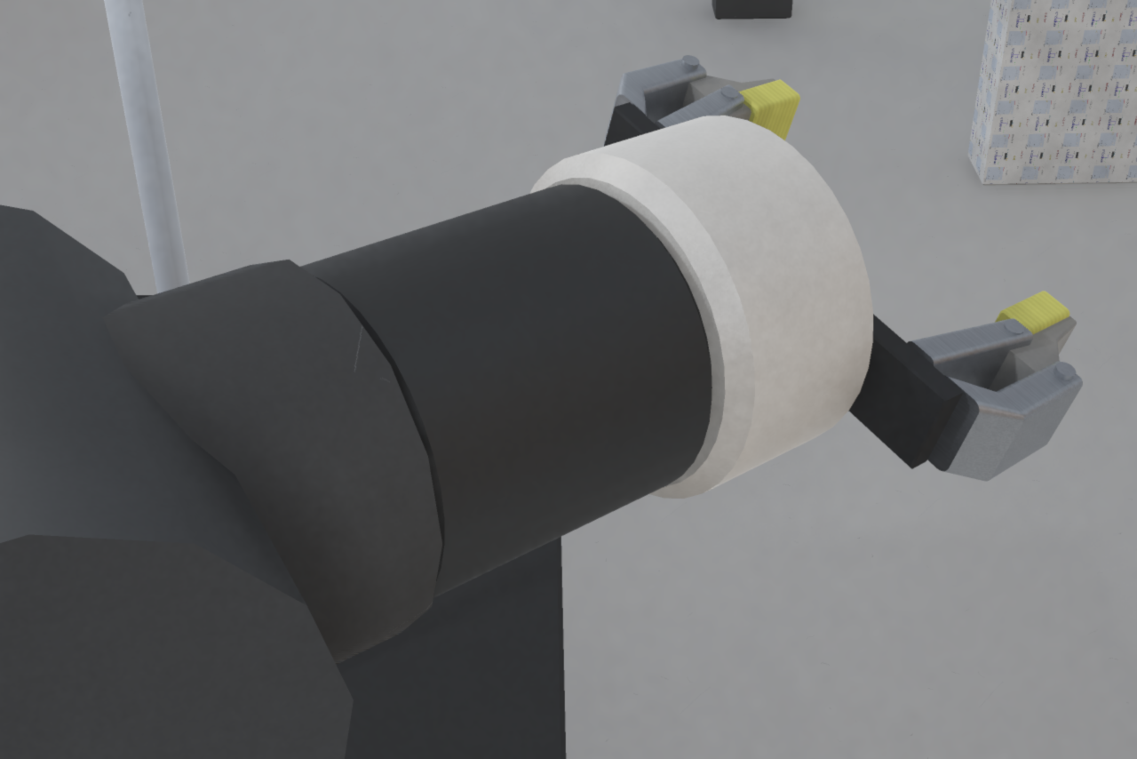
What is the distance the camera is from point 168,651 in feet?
0.69

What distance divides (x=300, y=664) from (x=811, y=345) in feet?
0.45

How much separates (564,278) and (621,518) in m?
1.38

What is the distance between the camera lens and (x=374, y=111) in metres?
2.52

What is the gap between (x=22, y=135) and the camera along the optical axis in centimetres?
245.9

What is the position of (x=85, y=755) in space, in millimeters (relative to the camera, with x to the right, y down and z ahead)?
(-66, 52, 214)

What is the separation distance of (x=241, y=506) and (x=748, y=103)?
0.675ft

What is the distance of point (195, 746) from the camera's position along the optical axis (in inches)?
8.76

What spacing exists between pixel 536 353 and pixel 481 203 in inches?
78.55

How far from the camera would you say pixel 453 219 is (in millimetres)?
306

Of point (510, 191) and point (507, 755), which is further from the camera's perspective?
point (510, 191)

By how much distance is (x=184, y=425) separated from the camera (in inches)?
9.55

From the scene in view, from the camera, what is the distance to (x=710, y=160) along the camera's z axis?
0.32 m

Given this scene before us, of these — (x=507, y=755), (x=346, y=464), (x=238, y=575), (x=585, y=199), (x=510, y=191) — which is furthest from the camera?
(x=510, y=191)

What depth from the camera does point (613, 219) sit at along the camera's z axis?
305 mm

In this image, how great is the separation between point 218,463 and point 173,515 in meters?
0.03

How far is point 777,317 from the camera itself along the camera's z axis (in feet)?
1.01

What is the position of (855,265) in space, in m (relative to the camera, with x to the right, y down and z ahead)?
(0.060, -0.024, 0.322)

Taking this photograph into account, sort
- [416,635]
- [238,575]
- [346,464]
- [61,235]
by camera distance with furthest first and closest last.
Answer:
1. [416,635]
2. [61,235]
3. [346,464]
4. [238,575]

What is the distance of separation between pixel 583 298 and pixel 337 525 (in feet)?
0.22

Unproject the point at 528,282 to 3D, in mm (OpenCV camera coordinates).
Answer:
(-7, -18, 287)

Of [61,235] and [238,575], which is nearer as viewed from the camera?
[238,575]

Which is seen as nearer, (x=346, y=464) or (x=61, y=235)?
(x=346, y=464)
